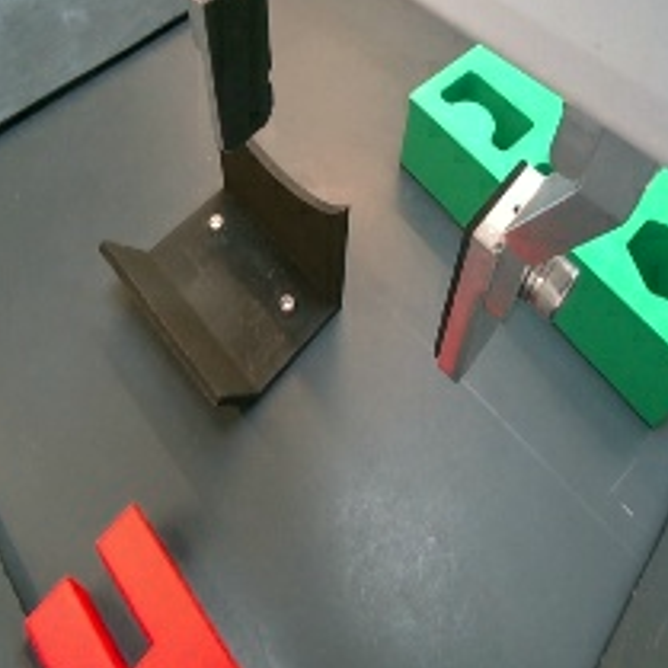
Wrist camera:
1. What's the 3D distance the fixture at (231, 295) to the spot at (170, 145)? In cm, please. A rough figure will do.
They're about 13 centimeters apart.
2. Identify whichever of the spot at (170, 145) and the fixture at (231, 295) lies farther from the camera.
Probably the spot at (170, 145).
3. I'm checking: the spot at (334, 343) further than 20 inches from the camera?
no
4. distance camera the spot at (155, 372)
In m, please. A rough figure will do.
The camera is 0.32 meters from the spot at (155, 372).
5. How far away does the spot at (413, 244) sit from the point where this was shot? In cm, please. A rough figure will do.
Estimated at 37 centimeters.
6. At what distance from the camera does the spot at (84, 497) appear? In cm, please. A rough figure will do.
28 centimeters from the camera.
